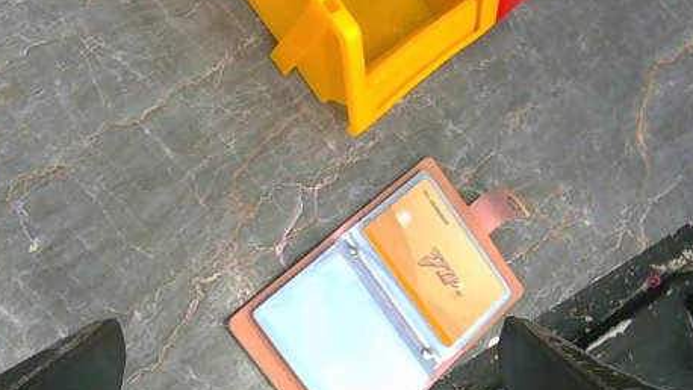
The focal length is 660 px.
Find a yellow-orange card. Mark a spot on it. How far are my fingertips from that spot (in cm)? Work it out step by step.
Where the fingertips would meet: at (310, 336), depth ~ 14.9 cm
Yellow-orange card: at (427, 245), depth ~ 38.0 cm
Forward = object depth - fingertip depth = 38.0 - 14.9 = 23.1 cm
Right of the fingertips ~ 6.4 cm
Down from the fingertips ~ -2.4 cm
Distance = sqrt(forward**2 + right**2 + down**2) = sqrt(23.1**2 + 6.4**2 + (-2.4)**2) = 24.1 cm
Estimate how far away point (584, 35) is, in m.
0.453
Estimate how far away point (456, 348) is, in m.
0.380
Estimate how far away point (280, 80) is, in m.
0.366
